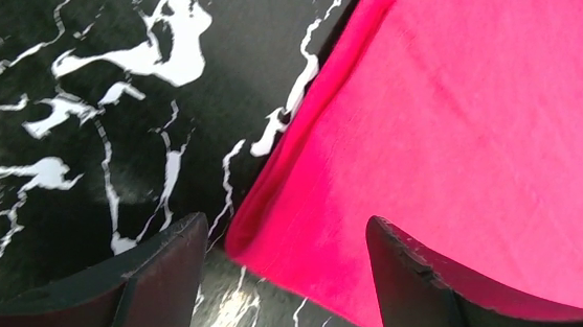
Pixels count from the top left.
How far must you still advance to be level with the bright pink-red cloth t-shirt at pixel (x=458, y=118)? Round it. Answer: 10 centimetres
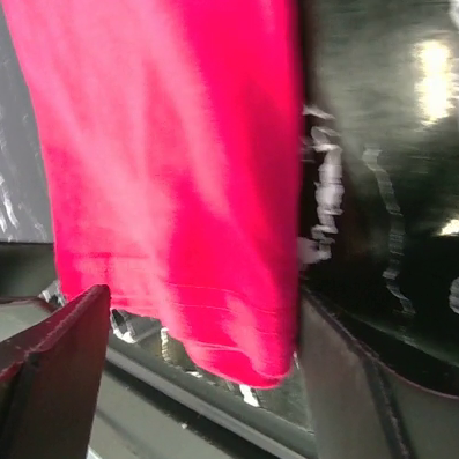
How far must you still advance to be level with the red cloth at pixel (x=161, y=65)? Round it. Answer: 5 centimetres
